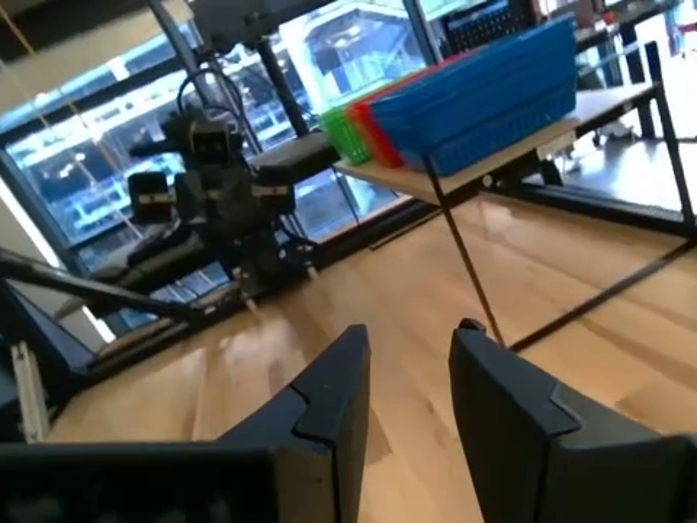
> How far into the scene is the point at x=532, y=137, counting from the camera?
14.2 inches
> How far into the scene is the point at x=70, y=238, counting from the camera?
129.7 inches
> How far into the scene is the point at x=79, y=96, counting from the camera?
121.7 inches
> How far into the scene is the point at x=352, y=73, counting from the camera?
128.5 inches
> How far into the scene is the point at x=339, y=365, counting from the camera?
3.2 inches
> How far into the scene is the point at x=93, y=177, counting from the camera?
128.0 inches
